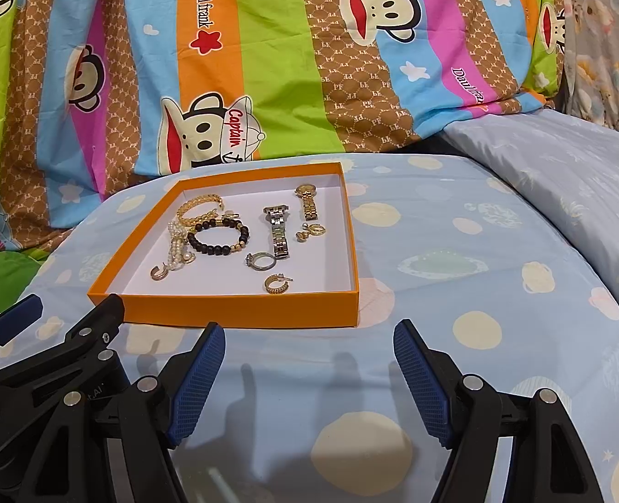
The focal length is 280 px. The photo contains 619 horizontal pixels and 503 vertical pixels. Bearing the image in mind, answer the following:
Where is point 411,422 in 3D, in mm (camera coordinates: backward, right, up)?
(-121, 53, -88)

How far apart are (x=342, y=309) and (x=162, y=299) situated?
119mm

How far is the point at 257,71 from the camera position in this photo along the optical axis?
0.472 meters

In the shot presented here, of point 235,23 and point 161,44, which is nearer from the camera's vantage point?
point 161,44

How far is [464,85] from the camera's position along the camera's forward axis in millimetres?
489

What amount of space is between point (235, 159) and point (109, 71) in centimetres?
46.1

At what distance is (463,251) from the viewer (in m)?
0.219

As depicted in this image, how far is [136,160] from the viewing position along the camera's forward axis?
488 mm

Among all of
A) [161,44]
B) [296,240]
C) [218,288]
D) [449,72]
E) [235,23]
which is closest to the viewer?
[218,288]

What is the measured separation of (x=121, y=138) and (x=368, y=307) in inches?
24.87

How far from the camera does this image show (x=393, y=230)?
25.3 cm

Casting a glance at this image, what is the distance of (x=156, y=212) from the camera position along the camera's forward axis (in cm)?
29.6

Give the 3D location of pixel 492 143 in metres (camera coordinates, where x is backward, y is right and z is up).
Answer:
(-0.340, 0.274, 0.162)

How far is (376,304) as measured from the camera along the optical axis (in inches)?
7.40

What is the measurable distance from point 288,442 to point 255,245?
17.5 centimetres

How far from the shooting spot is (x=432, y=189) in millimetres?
311

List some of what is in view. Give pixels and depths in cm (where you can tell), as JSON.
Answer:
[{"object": "pale blue pillow", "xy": [560, 185]}, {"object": "light blue sheet", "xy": [468, 267], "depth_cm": 20.3}, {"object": "silver ring", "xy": [262, 262]}, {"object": "silver watch", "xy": [279, 231], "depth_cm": 26.1}, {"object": "gold watch", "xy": [308, 201], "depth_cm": 30.2}, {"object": "shallow orange tray", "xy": [225, 311], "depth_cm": 17.4}]
